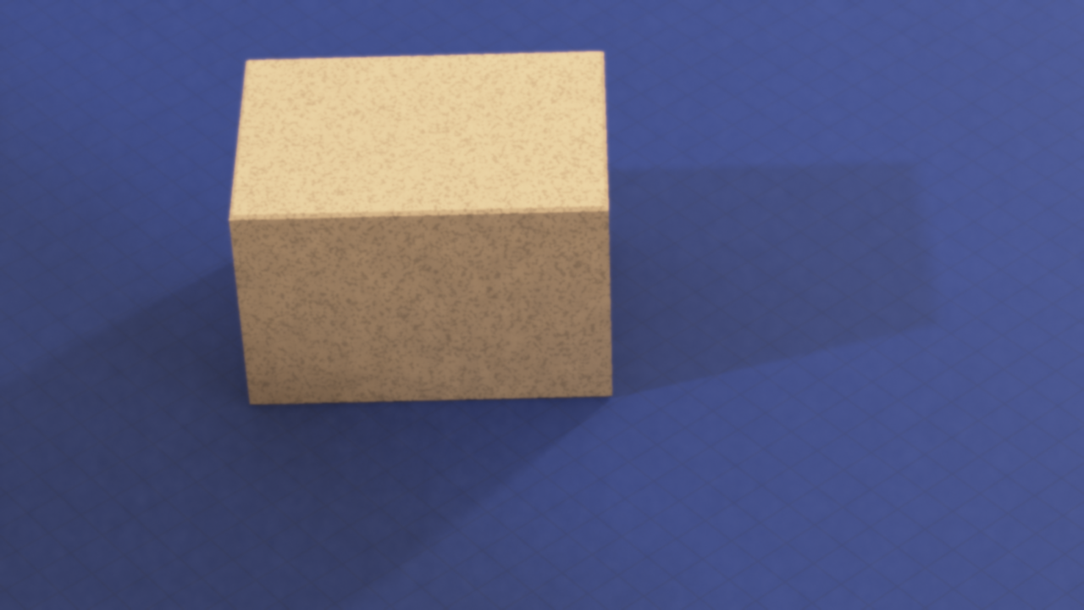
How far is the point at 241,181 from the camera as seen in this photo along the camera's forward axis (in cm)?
74.7

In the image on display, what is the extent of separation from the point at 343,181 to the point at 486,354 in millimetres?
53

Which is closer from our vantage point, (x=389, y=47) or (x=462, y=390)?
(x=462, y=390)

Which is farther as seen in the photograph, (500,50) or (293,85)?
(500,50)

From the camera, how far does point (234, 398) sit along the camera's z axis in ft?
2.545

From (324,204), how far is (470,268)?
36mm

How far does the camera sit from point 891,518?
73.9 centimetres

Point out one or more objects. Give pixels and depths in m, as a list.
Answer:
- box (423,228): 0.739 m

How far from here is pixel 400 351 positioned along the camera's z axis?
763 mm

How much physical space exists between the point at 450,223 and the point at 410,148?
0.083 ft

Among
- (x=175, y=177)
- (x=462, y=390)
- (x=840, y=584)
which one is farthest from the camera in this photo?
(x=175, y=177)

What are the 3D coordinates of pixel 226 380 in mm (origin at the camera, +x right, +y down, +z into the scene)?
(-74, 18, 781)

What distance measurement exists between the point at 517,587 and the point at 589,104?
0.379ft

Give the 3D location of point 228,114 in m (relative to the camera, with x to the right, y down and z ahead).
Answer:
(-0.081, -0.049, 0.860)

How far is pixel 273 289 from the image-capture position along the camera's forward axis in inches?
29.55

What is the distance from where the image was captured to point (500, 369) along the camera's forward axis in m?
0.766

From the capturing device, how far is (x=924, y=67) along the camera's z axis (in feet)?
2.846

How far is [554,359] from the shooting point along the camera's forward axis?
764 millimetres
